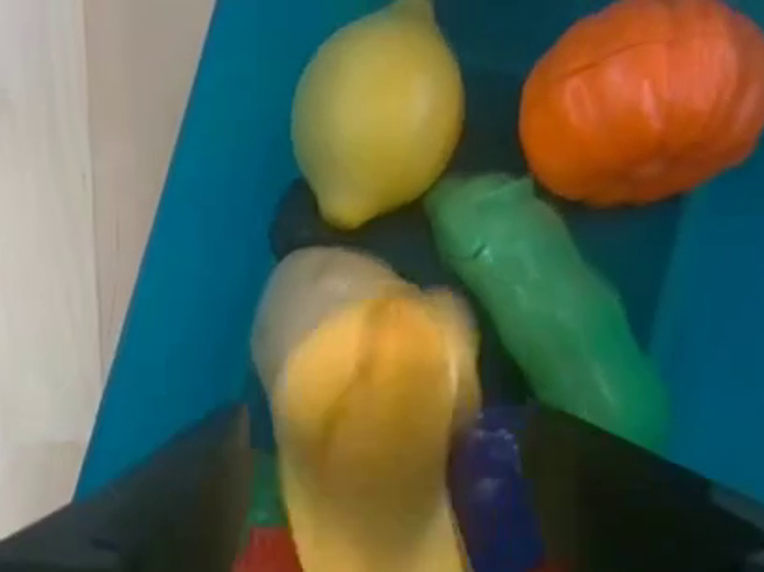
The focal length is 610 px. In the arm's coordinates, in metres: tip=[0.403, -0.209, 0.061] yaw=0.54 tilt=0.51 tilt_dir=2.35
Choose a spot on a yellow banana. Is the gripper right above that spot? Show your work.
Yellow banana: pixel (372, 449)
Going straight down, the gripper lands at: (373, 435)
Offset right in the image: about 0.000 m
Offset up in the image: about -0.002 m
Image right, in the arm's axes = (cos(yaw), sin(yaw)) = (cos(0.54), sin(0.54)) = (0.858, 0.514)
Image up, in the arm's axes = (-sin(yaw), cos(yaw)) = (-0.514, 0.858)
Move = offset right * image right + offset up * image up = 0.000 * (0.858, 0.514) + (-0.002) * (-0.514, 0.858) = (0.001, -0.002) m
Goal = tip + move = (0.403, -0.209) + (0.001, -0.002) = (0.404, -0.211) m
Distance to move = sqrt(0.001^2 + (-0.002)^2) = 0.002 m
Lined up (within 0.02 m)? 0.002 < 0.02, so yes
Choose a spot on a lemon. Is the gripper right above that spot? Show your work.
Lemon: pixel (378, 113)
Going straight down, the gripper lands at: (373, 435)
Offset right in the image: about 0.001 m
Offset up in the image: about 0.073 m
Image right, in the arm's axes = (cos(yaw), sin(yaw)) = (cos(0.54), sin(0.54)) = (0.858, 0.514)
Image up, in the arm's axes = (-sin(yaw), cos(yaw)) = (-0.514, 0.858)
Move = offset right * image right + offset up * image up = 0.001 * (0.858, 0.514) + 0.073 * (-0.514, 0.858) = (-0.037, 0.063) m
Goal = tip + move = (0.403, -0.209) + (-0.037, 0.063) = (0.366, -0.146) m
Distance to move = sqrt((-0.037)^2 + 0.063^2) = 0.073 m
Lined up (within 0.02 m)? 0.073 >= 0.02, so no
